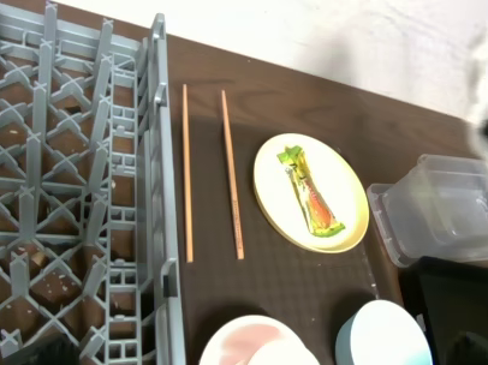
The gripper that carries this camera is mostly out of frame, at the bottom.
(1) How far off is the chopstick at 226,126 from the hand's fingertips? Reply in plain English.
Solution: Straight-line range from the fingertips to the chopstick at 226,126: 0.447 metres.
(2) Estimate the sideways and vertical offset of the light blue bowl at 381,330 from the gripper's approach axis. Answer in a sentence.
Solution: To center the light blue bowl at 381,330 on the tool axis, the gripper moves 0.152 metres right and 0.265 metres down.
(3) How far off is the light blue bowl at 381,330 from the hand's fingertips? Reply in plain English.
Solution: Straight-line range from the fingertips to the light blue bowl at 381,330: 0.427 metres.
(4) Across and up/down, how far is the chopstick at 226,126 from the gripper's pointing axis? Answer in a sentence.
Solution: To center the chopstick at 226,126 on the tool axis, the gripper moves 0.042 metres left and 0.047 metres down.
